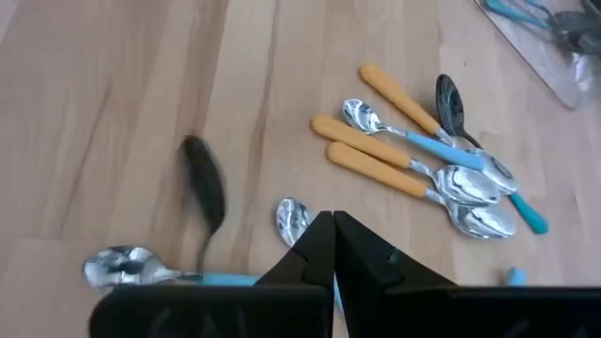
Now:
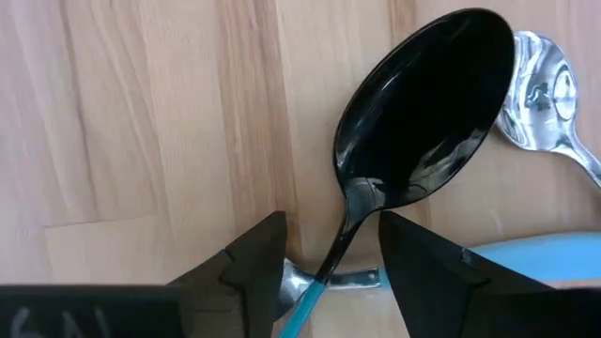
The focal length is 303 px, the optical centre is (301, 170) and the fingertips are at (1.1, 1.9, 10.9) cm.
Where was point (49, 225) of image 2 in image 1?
[26, 236]
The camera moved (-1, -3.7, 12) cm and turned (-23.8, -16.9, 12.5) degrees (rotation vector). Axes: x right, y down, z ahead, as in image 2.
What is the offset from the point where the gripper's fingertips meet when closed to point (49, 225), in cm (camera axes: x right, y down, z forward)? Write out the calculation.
In image 1: (26, 236)
Lens distortion: small
Corrected for the turn = (26, 236) rotated by (23.8, 16.9, -12.5) degrees = (166, 146)
Parallax in x = 166 - 49 = 117 px
Pixels from centre = 166 - 301 = -135 px
Depth = (focal length × move right - pixels from centre × move ahead) / parallax = (303 × (-1) - (-135) × 12) / 117 = (-303 - (-1620)) / 117 = 1317 / 117 = 11.3 cm
Right of the camera ≈ -9.6 cm
Down from the camera ≈ 2.1 cm
From the fingertips = (right, down, depth) - fingertips = (-9.6, 2.1, 11.3) - (1.1, 1.9, 10.9) = (-10.7, 0.2, 0.4) cm
Would closing now pinch that exact spot? no
